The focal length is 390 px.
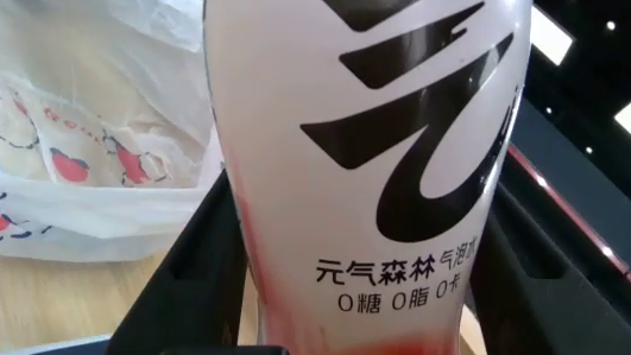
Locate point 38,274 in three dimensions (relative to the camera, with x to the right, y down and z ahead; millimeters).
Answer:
(-161, 57, 226)

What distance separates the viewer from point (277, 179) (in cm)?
7.0

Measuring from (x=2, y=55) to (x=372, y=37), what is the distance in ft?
1.28

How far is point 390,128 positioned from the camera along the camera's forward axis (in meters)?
0.06

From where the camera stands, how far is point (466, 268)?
8.5 cm

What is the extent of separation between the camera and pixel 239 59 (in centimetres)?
6.2

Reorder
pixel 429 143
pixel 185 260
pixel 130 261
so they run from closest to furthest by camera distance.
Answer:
pixel 429 143
pixel 185 260
pixel 130 261

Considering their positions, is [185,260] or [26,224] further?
[26,224]

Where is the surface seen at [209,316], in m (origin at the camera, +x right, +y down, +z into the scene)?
(-0.020, 0.026, 0.073)

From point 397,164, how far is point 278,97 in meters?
0.02

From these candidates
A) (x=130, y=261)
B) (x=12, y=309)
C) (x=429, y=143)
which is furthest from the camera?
(x=130, y=261)

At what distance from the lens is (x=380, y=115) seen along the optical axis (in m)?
0.06

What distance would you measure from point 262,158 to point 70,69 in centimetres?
42.7

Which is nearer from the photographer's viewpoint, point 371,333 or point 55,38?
point 371,333

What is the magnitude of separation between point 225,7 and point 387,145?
0.03m

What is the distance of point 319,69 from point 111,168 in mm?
352

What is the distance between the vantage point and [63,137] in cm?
32.7

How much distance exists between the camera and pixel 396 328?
0.08 m

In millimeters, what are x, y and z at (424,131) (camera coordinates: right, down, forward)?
(18, -8, 63)

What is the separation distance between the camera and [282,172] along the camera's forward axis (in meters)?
0.07

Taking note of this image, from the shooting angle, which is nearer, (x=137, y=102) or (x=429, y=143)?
(x=429, y=143)

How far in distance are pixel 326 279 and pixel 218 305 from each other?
0.02m

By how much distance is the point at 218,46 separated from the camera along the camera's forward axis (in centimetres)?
6.5
